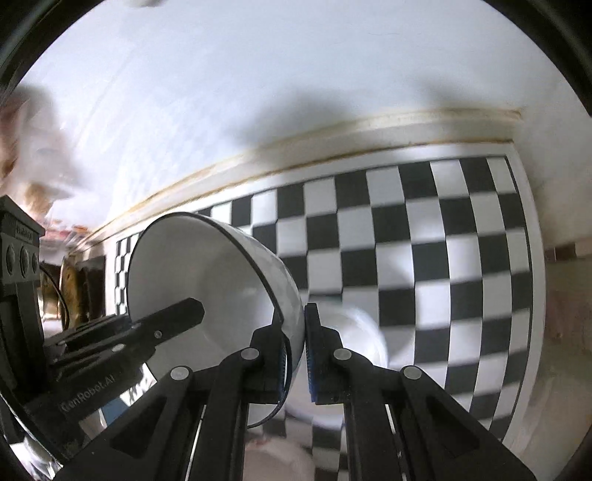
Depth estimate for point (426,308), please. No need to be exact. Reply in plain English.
19 centimeters, roughly.
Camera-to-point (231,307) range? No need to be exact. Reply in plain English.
Close to 15 centimeters.
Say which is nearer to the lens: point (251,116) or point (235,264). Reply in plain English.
Point (235,264), I think.
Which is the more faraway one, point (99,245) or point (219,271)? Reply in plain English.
Point (99,245), I'd say.
